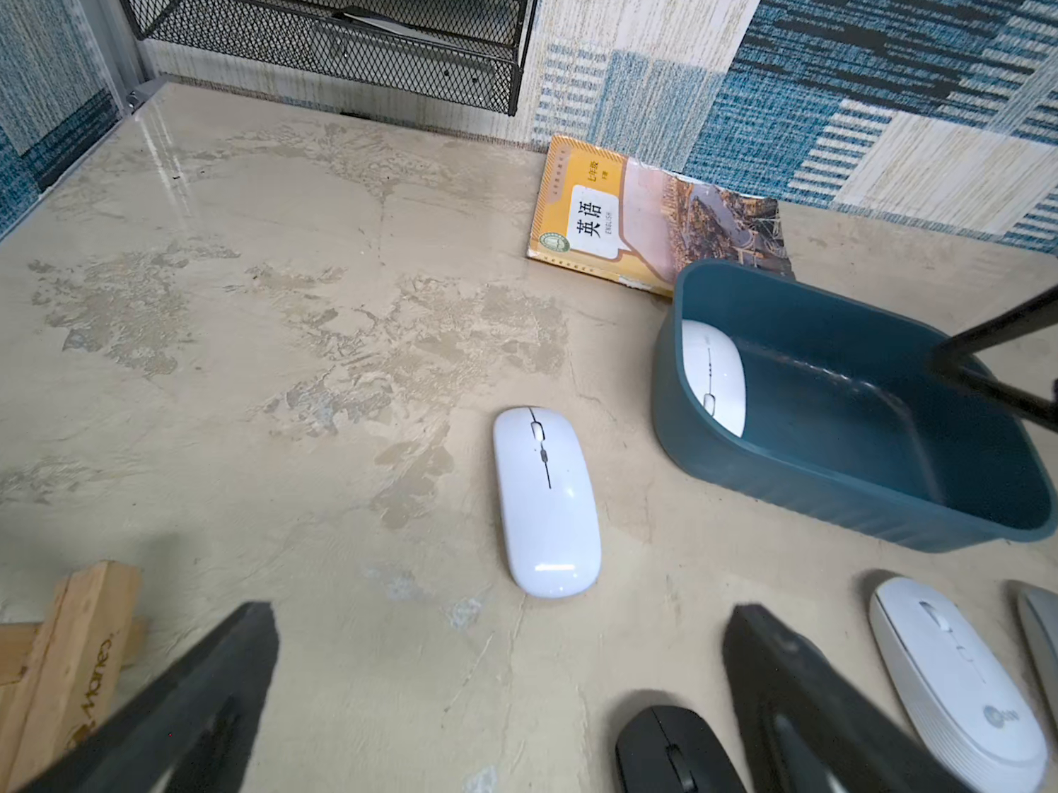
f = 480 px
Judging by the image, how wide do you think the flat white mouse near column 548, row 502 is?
55 millimeters
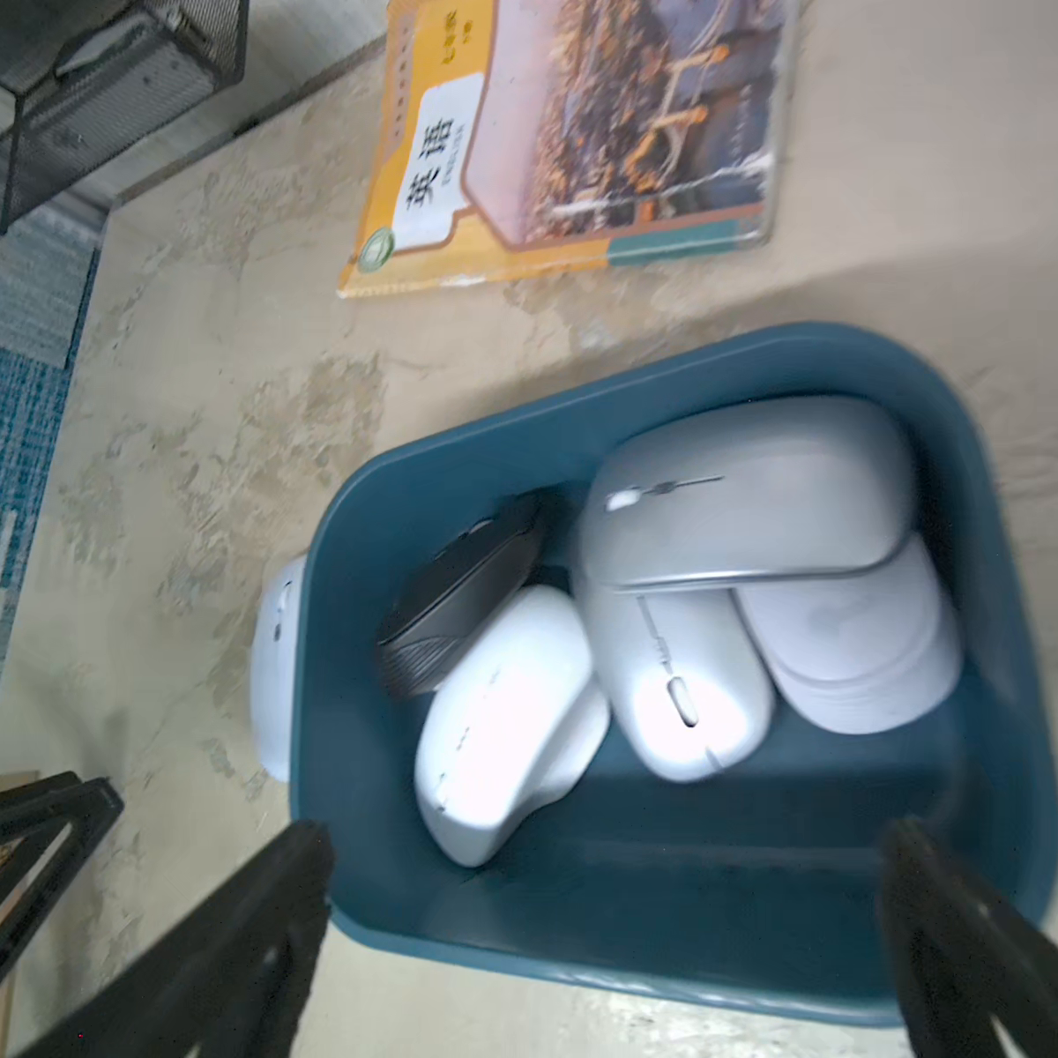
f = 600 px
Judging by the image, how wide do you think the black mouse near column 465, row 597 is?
35 millimeters
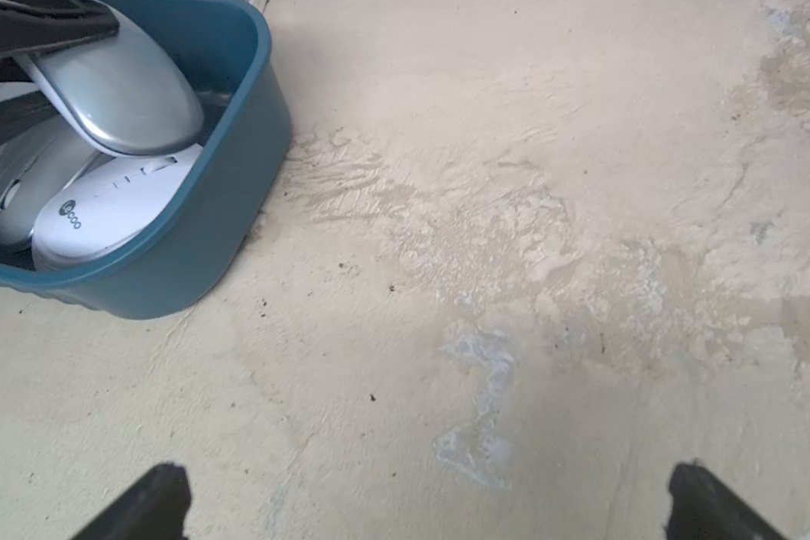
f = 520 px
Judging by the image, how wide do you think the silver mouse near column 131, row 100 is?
57 millimeters
